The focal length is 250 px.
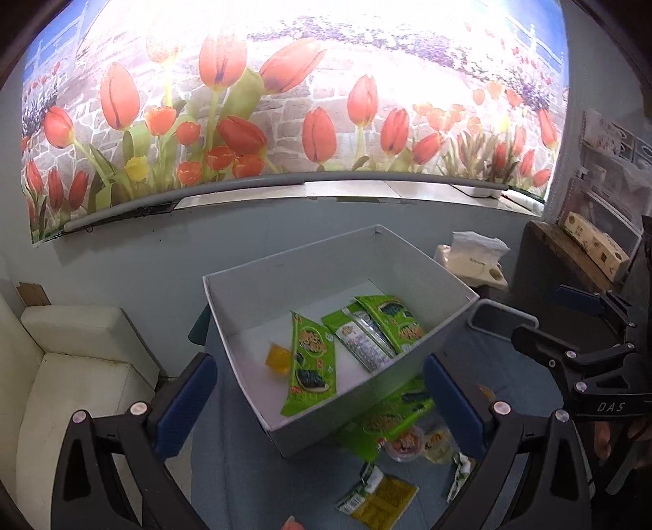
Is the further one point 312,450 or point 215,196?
point 215,196

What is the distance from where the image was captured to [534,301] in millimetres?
849

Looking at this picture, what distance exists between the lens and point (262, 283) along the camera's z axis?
338 mm

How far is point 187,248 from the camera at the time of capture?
19.24 inches

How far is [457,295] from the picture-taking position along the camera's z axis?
304mm

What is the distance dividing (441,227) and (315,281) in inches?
14.14

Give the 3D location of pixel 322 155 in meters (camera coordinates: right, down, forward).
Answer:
(0.001, -0.221, 0.400)

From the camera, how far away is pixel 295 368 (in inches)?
10.59

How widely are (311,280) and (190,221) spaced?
0.948ft

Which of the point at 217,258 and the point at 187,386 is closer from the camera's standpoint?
the point at 187,386

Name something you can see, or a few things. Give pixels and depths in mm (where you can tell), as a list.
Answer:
- small yellow jelly cup (278,360): 305 mm
- white sofa (69,367)

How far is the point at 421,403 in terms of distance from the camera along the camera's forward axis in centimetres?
23.4

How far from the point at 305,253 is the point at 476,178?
0.48 m

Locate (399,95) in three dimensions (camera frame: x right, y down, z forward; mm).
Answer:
(138, -333, 341)

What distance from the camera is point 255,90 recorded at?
0.983 feet

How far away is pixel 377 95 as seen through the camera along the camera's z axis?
13.33 inches

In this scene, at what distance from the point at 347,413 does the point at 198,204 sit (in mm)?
450

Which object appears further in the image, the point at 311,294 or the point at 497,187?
the point at 497,187
